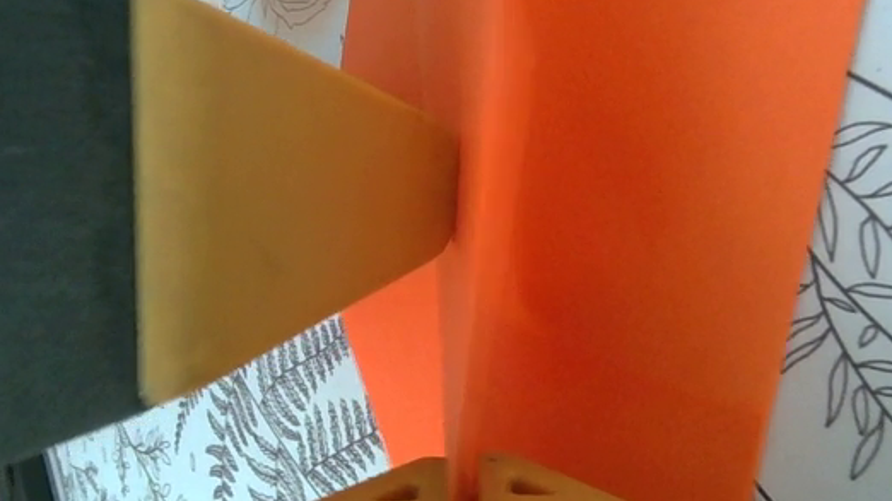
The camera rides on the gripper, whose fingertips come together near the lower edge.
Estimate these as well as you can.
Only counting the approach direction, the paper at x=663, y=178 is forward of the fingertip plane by 0.014 metres.
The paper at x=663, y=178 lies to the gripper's right.
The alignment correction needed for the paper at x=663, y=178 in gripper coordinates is 0.026 metres to the right and 0.041 metres up.
